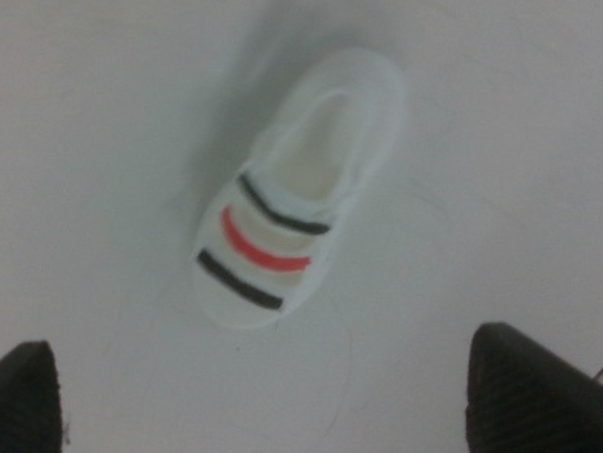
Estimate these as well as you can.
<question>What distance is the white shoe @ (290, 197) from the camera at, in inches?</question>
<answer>Looks like 10.3 inches.</answer>
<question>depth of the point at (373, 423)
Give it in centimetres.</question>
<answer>I'd say 31.7 centimetres.</answer>
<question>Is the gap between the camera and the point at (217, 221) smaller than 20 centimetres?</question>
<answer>no</answer>
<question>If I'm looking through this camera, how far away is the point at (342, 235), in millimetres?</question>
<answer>300 millimetres.</answer>
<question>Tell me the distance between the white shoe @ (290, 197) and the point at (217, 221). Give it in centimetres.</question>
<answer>Estimated: 3.5 centimetres.</answer>
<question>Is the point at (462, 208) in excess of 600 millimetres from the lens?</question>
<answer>no</answer>
